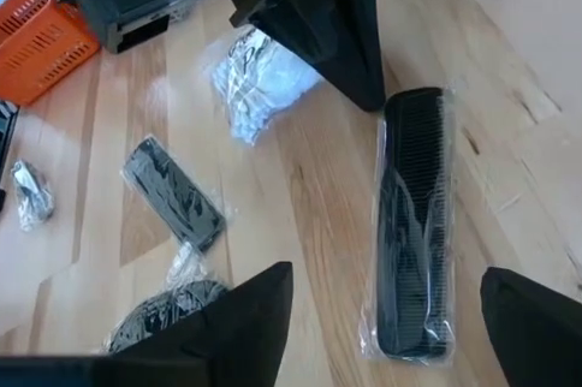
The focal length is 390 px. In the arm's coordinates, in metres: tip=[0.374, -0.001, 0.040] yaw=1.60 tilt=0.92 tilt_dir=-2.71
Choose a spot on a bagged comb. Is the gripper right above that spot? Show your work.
Bagged comb: pixel (413, 222)
Going straight down, the gripper lands at: (439, 314)
Gap right in the picture ≈ -0.008 m
Gap up in the picture ≈ 0.040 m
Picture right, in the arm's axes = (cos(yaw), sin(yaw)) = (cos(1.60), sin(1.60)) = (-0.029, 1.000)
Picture up, in the arm's axes = (-sin(yaw), cos(yaw)) = (-1.000, -0.029)
Move = gap right · picture right + gap up · picture up = -0.008 · (-0.029, 1.000) + 0.040 · (-1.000, -0.029) = (-0.040, -0.009) m
New position = tip + move = (0.374, -0.001) + (-0.040, -0.009) = (0.334, -0.010) m
Distance to move = √((-0.040)² + (-0.009)²) = 0.041 m
Lined up (within 0.02 m)? 0.041 ≥ 0.02, so no
